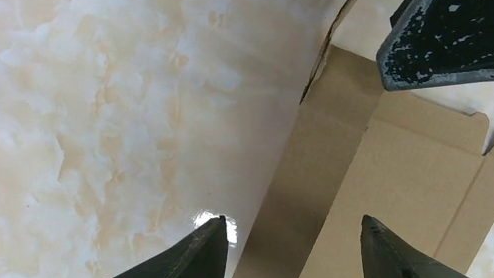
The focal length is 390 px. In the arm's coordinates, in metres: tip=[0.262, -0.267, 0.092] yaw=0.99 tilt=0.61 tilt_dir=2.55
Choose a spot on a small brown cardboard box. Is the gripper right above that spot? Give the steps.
Small brown cardboard box: at (415, 169)
Spot straight below the gripper: (292, 227)
Offset right in the picture ≈ 0.071 m
Offset up in the picture ≈ 0.003 m
Picture right, in the arm's axes = (cos(yaw), sin(yaw)) = (cos(0.99), sin(0.99)) = (0.549, 0.836)
Picture up, in the arm's axes = (-sin(yaw), cos(yaw)) = (-0.836, 0.549)
Move = offset right * picture right + offset up * picture up = 0.071 * (0.549, 0.836) + 0.003 * (-0.836, 0.549) = (0.036, 0.061) m
Goal = tip + move = (0.262, -0.267) + (0.036, 0.061) = (0.298, -0.206) m
Distance to move = sqrt(0.036^2 + 0.061^2) = 0.071 m
Lined up (within 0.02 m)? 0.071 >= 0.02, so no
